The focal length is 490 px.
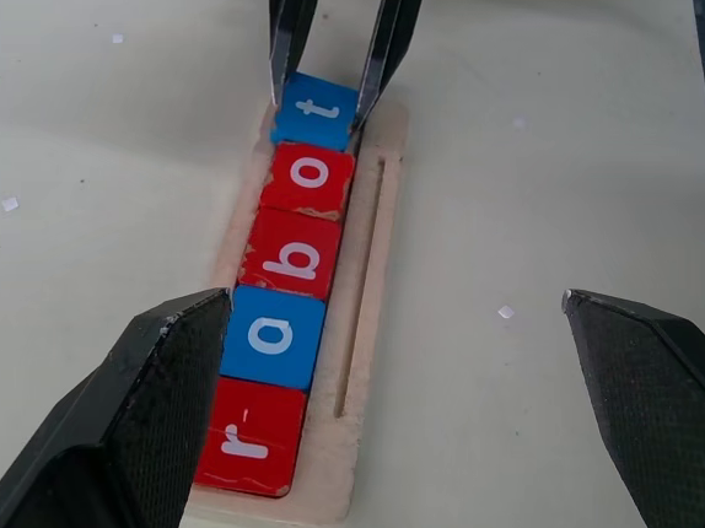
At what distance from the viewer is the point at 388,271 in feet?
0.59

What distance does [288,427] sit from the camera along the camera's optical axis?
0.480 ft

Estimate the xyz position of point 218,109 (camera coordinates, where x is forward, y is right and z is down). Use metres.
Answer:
(0.204, -0.057, -0.065)

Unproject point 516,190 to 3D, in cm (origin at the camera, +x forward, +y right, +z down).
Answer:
(20.4, 6.9, -3.1)

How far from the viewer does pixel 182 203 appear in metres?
0.18

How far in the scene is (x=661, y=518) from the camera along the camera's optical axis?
7.0cm

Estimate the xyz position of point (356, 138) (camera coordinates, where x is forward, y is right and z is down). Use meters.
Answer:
(0.204, 0.002, -0.053)

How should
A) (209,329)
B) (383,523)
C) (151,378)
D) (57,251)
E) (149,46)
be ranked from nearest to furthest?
(151,378) < (209,329) < (383,523) < (57,251) < (149,46)

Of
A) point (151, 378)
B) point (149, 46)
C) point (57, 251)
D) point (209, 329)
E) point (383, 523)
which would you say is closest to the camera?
point (151, 378)

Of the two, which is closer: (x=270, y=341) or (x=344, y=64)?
(x=270, y=341)

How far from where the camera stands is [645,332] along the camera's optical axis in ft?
0.24

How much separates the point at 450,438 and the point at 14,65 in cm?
22.6

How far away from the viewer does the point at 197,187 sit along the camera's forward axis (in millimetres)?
188

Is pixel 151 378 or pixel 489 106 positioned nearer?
pixel 151 378

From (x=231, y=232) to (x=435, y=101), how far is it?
11.1 centimetres

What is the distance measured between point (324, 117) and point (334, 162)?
0.072ft

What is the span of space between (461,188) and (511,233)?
0.03 m

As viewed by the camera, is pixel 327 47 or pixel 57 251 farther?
pixel 327 47

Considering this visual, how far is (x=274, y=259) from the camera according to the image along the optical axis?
6.70 inches

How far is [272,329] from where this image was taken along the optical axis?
0.16 meters

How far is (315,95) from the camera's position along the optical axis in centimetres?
20.0

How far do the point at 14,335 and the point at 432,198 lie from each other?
157 mm

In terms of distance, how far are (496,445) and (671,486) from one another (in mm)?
94
